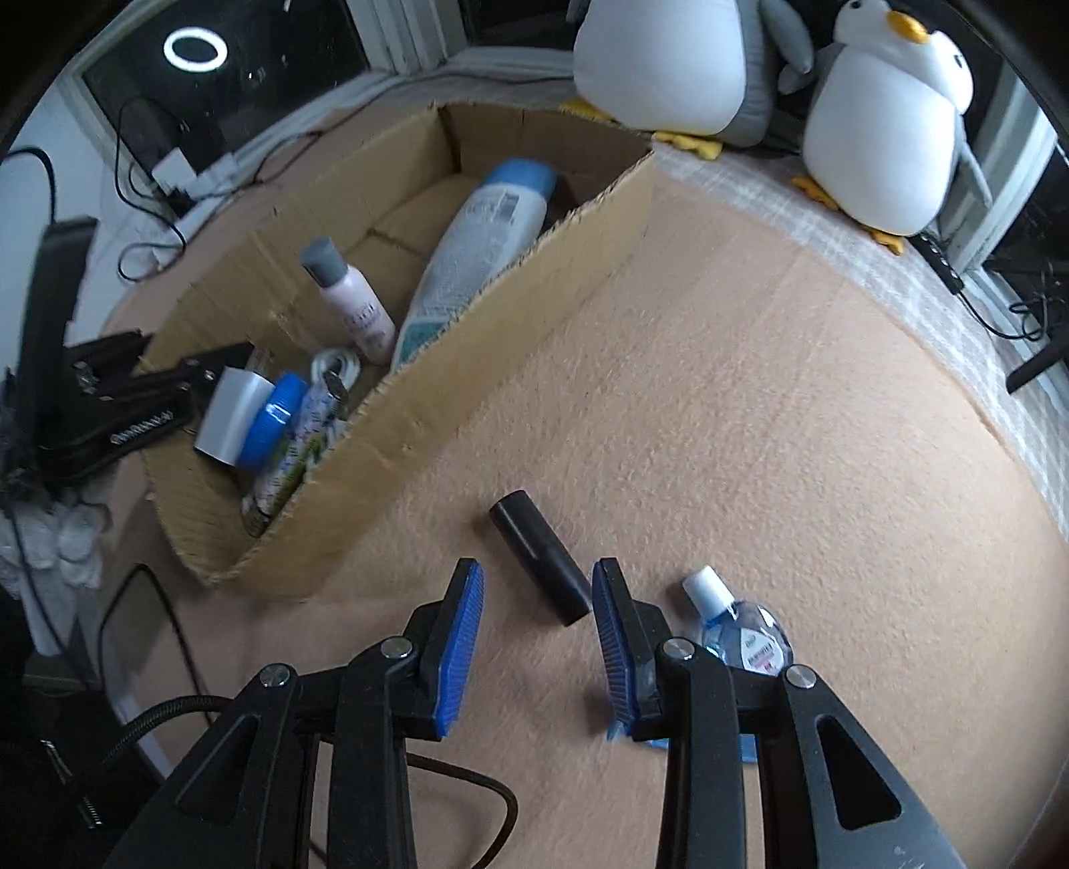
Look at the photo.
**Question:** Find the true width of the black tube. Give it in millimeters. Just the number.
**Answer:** 16

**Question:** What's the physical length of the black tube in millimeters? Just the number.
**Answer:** 52

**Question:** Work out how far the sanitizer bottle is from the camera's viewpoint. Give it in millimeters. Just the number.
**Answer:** 125

